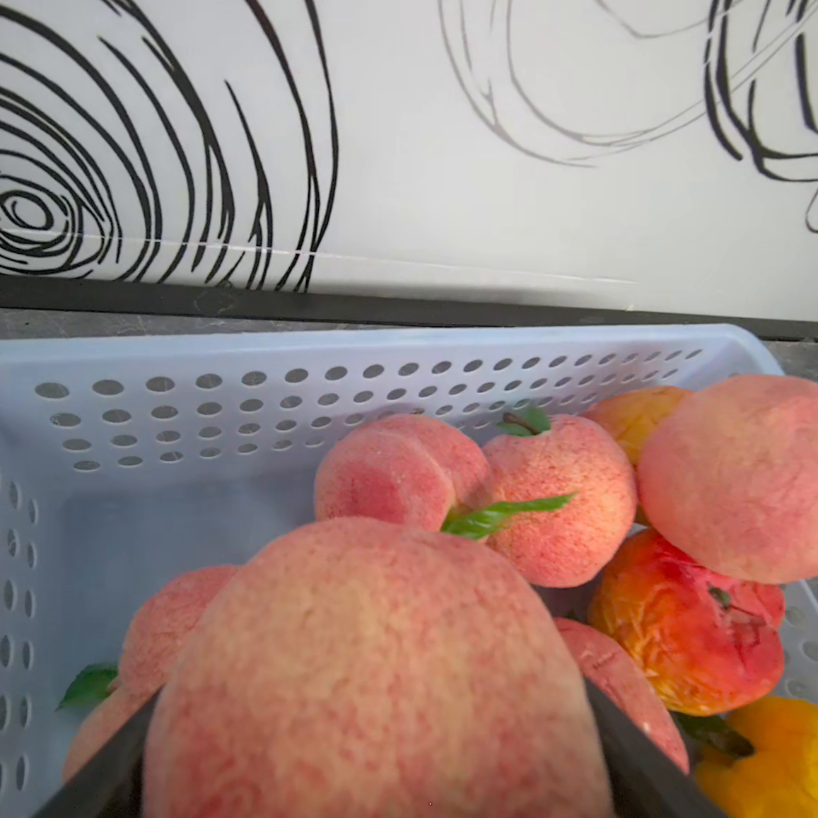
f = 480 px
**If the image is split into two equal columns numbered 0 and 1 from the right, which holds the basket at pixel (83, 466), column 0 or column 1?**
column 1

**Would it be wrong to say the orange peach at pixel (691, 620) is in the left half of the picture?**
yes

